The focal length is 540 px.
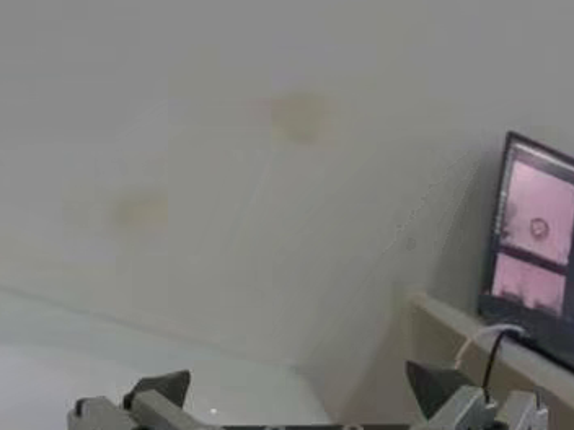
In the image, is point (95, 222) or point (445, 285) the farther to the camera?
point (445, 285)

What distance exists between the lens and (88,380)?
44.6 cm

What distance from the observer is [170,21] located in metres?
0.64

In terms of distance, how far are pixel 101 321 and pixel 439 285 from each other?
0.46m

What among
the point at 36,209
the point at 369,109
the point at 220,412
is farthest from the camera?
the point at 369,109

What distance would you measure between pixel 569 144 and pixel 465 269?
236 mm

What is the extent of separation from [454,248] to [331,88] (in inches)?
11.24

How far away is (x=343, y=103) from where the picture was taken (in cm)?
70.2

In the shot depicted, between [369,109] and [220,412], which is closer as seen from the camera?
[220,412]

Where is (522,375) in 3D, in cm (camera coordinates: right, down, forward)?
(22.9, 15.6, 51.5)

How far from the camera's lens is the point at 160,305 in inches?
26.65

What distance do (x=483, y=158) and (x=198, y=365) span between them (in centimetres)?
47.8

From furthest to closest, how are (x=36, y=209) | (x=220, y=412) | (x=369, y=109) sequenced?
(x=369, y=109) → (x=36, y=209) → (x=220, y=412)

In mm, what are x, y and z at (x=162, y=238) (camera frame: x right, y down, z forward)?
(-156, 30, 667)

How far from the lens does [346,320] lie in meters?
0.74

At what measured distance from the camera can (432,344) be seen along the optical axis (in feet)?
2.47

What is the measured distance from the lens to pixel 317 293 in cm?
72.8

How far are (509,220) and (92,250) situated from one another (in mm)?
533

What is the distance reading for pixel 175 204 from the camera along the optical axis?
0.67 m

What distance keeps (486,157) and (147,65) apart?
469mm

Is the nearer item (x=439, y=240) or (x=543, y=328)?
(x=543, y=328)

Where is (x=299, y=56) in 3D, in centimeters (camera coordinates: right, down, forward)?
(1.5, -19.5, 67.9)

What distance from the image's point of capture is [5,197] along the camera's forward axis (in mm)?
618
